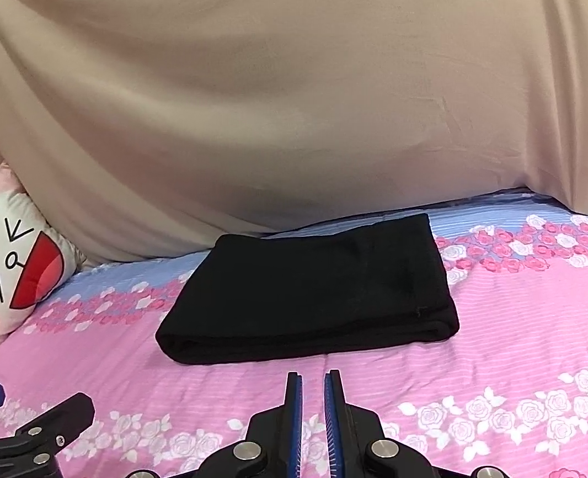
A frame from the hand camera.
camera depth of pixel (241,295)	37 cm.
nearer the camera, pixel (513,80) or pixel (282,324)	Pixel (282,324).
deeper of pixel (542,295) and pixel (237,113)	Pixel (237,113).
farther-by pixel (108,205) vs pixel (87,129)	11 cm.
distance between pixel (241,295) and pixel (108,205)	40 cm.
